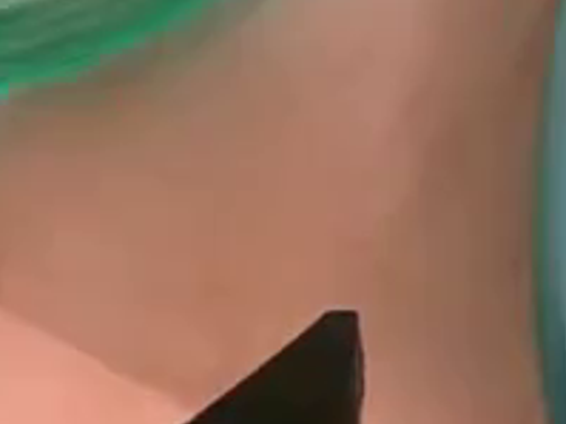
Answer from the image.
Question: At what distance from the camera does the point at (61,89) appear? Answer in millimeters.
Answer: 130

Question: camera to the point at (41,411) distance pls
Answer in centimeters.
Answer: 13.5

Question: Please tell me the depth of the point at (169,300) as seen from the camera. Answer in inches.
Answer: 5.3

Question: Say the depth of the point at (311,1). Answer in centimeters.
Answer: 12.9

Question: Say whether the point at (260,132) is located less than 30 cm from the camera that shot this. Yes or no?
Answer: yes

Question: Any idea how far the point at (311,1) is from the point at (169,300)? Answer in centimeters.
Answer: 4.6

